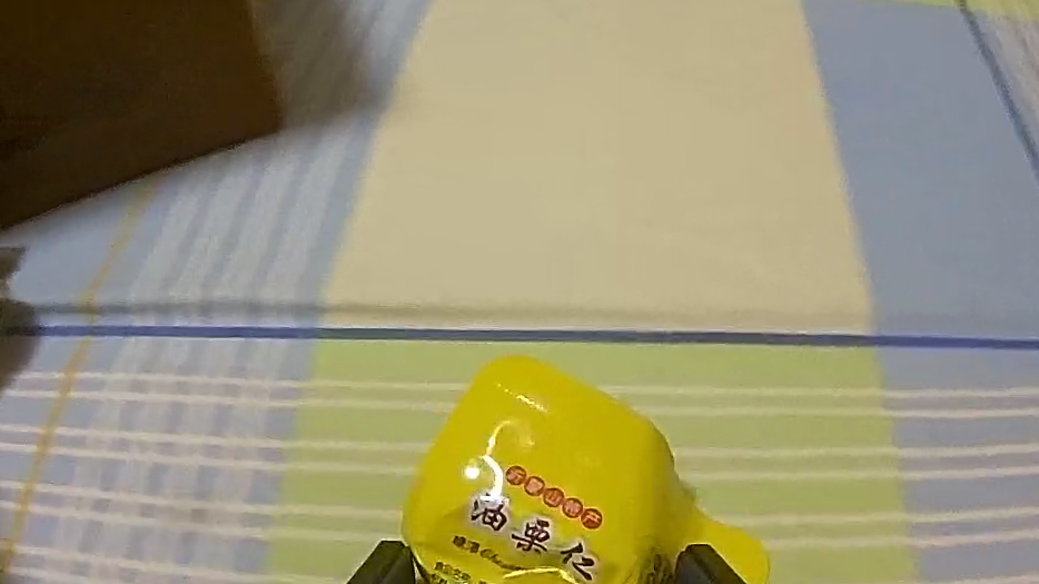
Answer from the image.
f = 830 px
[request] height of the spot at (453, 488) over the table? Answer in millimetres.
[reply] It's 45 millimeters up.
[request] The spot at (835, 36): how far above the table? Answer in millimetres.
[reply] Its height is 0 millimeters.
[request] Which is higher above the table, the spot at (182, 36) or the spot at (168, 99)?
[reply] The spot at (182, 36) is higher.
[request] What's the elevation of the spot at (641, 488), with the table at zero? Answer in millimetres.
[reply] It's 44 millimeters up.
